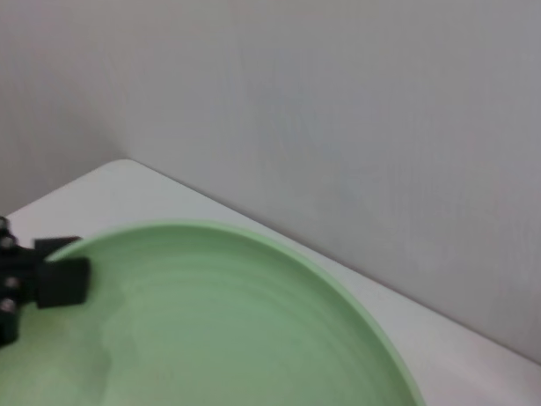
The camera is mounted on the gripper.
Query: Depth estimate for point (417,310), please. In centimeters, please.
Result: 48.8 cm
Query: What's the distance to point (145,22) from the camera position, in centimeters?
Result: 51.9 cm
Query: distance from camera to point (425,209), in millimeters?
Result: 426 mm
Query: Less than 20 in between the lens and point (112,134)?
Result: nope
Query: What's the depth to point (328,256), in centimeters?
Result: 55.0 cm
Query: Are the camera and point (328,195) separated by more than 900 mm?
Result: nope
